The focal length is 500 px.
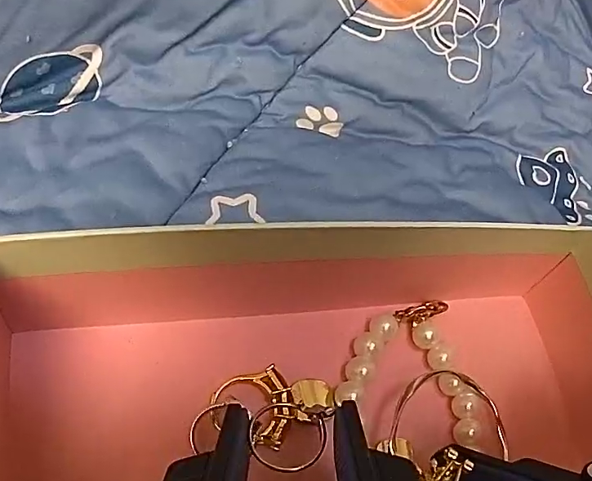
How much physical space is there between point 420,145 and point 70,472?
19.9 cm

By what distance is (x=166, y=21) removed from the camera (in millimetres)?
192

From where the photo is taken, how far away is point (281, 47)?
0.213m

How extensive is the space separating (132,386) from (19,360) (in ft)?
0.118

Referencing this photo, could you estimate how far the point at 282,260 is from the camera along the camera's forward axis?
0.134 metres

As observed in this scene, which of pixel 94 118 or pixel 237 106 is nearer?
pixel 94 118

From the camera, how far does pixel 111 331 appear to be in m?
0.143

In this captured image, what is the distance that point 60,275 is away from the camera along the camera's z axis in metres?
0.116

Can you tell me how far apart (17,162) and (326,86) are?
0.136 metres

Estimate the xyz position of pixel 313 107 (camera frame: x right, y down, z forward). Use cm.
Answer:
(0.8, -6.0, 21.9)

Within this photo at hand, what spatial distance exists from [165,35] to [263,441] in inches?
6.45

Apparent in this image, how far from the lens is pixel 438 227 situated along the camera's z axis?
5.36 inches

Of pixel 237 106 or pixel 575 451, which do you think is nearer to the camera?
pixel 575 451

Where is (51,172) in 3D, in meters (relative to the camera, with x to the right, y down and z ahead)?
(-0.090, -0.027, 0.169)

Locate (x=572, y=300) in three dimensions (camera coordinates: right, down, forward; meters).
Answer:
(0.105, 0.021, 0.169)

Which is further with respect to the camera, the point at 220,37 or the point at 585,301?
the point at 220,37

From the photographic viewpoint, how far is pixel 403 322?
0.168 meters

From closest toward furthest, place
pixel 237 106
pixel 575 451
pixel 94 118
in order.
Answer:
pixel 575 451, pixel 94 118, pixel 237 106

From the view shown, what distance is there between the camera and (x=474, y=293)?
0.181 meters

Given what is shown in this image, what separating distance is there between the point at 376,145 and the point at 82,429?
0.543 ft

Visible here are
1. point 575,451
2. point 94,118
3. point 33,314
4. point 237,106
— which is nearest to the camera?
point 33,314

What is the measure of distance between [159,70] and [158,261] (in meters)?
0.114

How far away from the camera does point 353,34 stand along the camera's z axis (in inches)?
8.54
